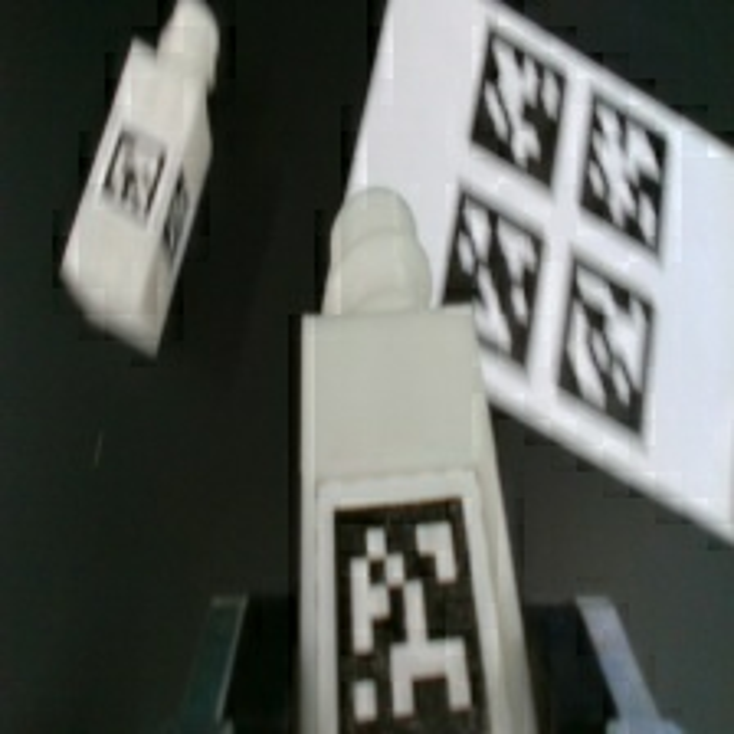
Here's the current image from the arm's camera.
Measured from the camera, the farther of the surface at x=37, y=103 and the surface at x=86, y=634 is the surface at x=37, y=103.
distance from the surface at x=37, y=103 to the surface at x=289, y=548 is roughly 15.6 centimeters
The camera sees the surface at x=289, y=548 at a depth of 20.4 centimeters.
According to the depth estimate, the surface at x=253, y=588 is 19.9 centimeters from the camera.
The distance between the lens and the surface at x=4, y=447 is 19.5 centimeters.
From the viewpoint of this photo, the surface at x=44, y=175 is 21.9 centimeters away.
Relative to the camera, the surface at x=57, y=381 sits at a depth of 20.3 centimeters.
